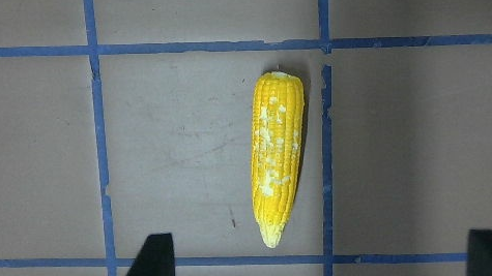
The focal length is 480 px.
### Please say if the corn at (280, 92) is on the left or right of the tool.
left

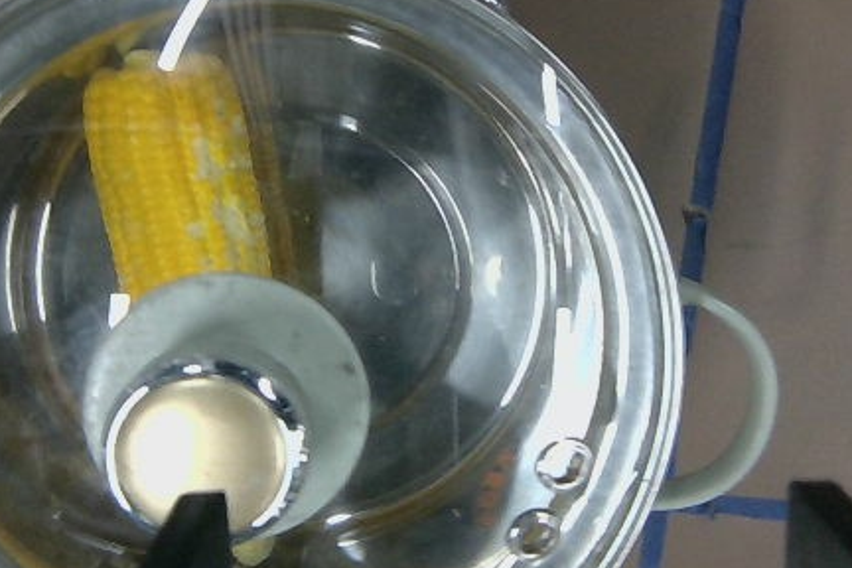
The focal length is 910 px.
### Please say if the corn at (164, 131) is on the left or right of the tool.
left

